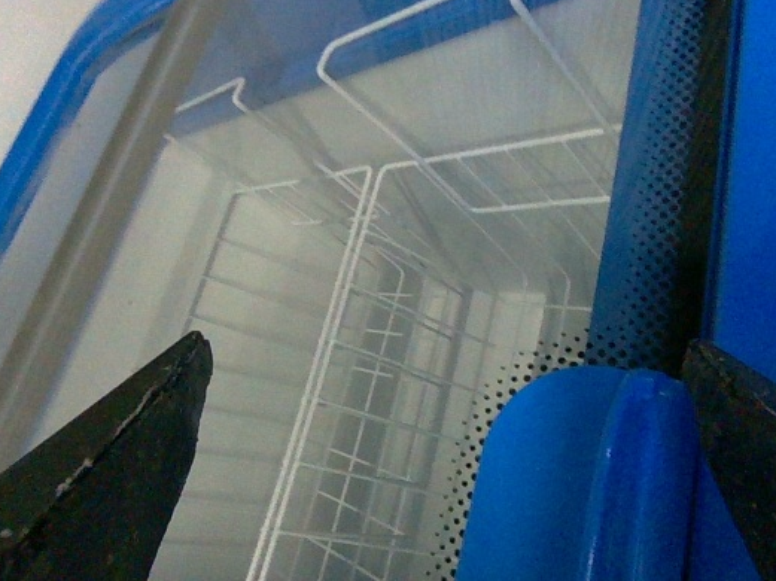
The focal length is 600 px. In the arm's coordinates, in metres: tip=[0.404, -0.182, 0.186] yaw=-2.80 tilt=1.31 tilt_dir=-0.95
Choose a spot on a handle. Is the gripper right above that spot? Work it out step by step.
Handle: at (587, 477)
Going straight down, the gripper lands at: (529, 397)
Offset right in the image ≈ 0.010 m
Offset up in the image ≈ -0.017 m
Image right, in the arm's axes = (cos(yaw), sin(yaw)) = (cos(-2.80), sin(-2.80)) = (-0.942, -0.335)
Image up, in the arm's axes = (-sin(yaw), cos(yaw)) = (0.335, -0.942)
Move = offset right * image right + offset up * image up = 0.010 * (-0.942, -0.335) + (-0.017) * (0.335, -0.942) = (-0.015, 0.013) m
Target = tip + move = (0.404, -0.182) + (-0.015, 0.013) = (0.389, -0.169) m
Distance to move = sqrt((-0.015)^2 + 0.013^2) = 0.01985 m
Lined up (within 0.02 m)? 0.01985 < 0.02, so yes
